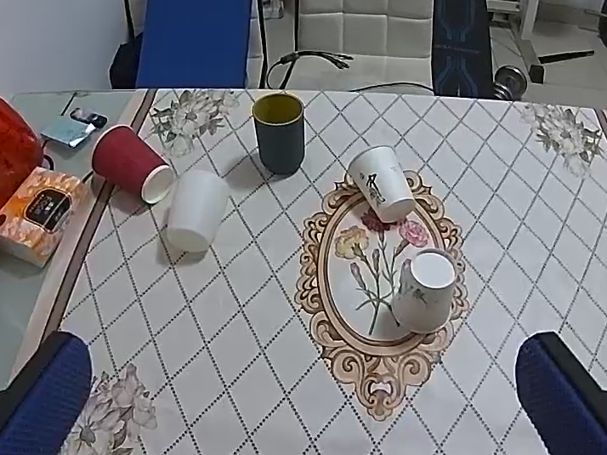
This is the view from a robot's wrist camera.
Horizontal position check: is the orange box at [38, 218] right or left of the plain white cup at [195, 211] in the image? left
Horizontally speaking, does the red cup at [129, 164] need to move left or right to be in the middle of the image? right
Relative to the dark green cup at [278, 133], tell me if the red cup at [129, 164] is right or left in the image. left
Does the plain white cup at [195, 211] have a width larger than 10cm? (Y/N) N
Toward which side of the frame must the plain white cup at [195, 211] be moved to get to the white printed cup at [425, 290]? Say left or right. right
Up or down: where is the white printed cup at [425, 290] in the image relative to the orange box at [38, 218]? down
